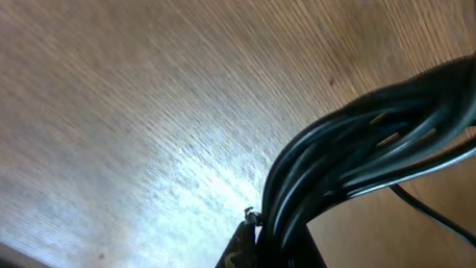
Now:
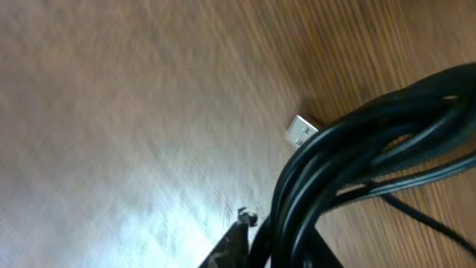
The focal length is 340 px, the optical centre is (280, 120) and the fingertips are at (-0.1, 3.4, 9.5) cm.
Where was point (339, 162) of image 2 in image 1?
[325, 164]
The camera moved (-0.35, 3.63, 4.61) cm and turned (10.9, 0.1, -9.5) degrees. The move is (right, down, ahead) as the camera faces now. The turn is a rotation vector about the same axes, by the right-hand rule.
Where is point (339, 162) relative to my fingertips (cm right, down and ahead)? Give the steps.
In image 1: (325, 164)
Lens distortion: small
Without the rotation = (325, 164) rotated by (-10.9, -0.1, 9.5) degrees = (313, 239)
Shift in y = 239 - 162 = 77 px
Pixels from centre = 239 - 120 = 119 px
Depth = (focal length · move down - pixels from centre · move ahead) / shift = (340 · 3.63 - 119 · 4.61) / 77 = (1234.2 - 548.59) / 77 = 685.61 / 77 = 8.9 cm
Right of the camera = (x - centre x) · depth / focal length = (339 - 280) · 8.9 / 340 = 1.5 cm
Down from the camera = (y - centre y) · depth / focal length = (162 - 120) · 8.9 / 340 = 1.1 cm
From the fingertips = (right, down, depth) - fingertips = (1.5, 1.1, 8.9) - (-0.1, 3.4, 9.5) = (1.6, -2.3, -0.6) cm
Between the fingers? no
